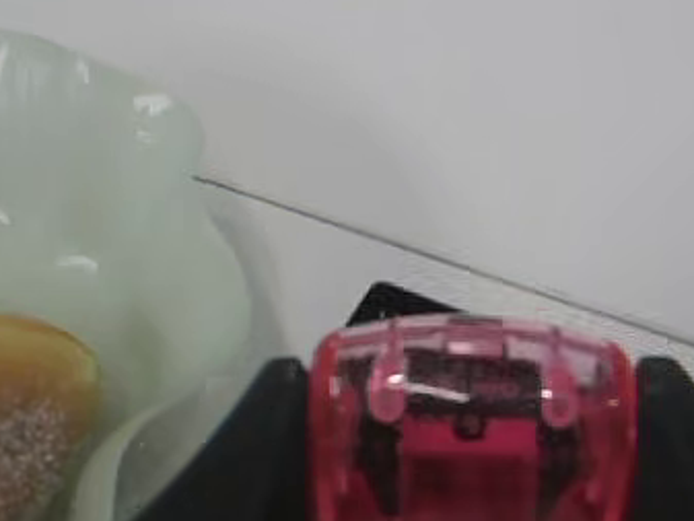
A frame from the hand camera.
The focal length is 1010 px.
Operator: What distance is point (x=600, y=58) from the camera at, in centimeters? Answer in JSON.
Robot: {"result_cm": 35.4}
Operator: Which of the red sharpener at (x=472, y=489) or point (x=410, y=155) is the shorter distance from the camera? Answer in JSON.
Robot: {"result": "red sharpener at (x=472, y=489)"}
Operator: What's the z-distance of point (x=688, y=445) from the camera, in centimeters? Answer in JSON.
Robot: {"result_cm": 9.2}
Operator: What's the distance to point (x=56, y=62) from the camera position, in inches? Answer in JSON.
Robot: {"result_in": 12.5}
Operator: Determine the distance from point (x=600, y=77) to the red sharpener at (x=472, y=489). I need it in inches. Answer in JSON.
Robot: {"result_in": 10.4}
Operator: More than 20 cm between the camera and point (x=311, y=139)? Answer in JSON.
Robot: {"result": true}
